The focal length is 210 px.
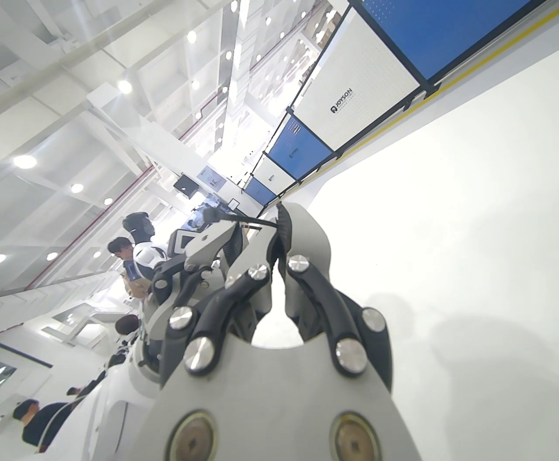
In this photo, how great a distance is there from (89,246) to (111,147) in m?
3.18

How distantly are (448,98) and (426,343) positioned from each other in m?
2.04

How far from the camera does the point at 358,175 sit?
0.48 meters

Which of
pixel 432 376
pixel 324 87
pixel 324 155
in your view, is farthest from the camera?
pixel 324 155

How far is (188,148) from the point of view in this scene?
4.93m

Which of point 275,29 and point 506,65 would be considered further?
point 275,29

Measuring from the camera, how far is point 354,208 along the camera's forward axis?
1.311 ft

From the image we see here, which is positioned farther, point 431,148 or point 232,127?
point 232,127

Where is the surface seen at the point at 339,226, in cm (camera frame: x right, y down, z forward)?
(11.6, 1.0, 40.1)

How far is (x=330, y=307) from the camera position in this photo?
0.08 m

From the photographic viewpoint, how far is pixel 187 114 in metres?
6.52

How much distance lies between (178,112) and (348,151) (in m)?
6.31

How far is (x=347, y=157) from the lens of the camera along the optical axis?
100.05 inches

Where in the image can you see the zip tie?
(257,222)

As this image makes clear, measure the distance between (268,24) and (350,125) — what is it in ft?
21.70

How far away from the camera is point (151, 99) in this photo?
214.17 inches

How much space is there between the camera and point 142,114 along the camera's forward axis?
5.44 meters

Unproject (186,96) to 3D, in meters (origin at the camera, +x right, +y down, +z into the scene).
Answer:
(-3.091, -3.996, 6.211)
